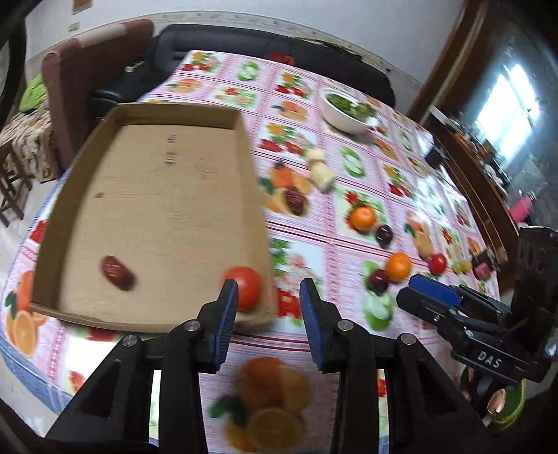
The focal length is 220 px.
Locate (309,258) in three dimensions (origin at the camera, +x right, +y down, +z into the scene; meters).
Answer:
(0.043, 0.031, 0.224)

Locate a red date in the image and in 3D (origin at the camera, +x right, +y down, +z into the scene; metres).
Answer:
(118, 272), at (-0.122, 0.035, 0.141)

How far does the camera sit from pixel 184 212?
208 millimetres

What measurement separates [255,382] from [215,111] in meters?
0.343

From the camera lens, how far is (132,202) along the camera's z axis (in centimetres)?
19.6

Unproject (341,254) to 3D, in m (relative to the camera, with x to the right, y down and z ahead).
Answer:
(0.085, 0.029, 0.239)

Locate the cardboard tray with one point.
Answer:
(87,147)

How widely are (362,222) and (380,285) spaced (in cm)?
8.2

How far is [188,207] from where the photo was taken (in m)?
0.213

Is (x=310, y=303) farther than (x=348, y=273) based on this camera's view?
No

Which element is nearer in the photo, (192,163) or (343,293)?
(343,293)

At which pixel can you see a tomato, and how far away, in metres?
(246, 286), 0.158 metres

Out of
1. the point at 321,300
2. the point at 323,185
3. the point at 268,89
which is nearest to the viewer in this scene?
the point at 321,300

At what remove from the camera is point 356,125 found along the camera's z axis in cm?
37.8

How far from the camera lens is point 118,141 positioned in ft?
0.785

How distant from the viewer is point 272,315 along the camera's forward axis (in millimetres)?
144

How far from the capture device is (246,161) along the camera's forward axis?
245 millimetres

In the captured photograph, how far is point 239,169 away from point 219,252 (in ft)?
0.389

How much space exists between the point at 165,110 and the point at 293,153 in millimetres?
215

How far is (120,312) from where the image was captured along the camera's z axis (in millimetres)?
138
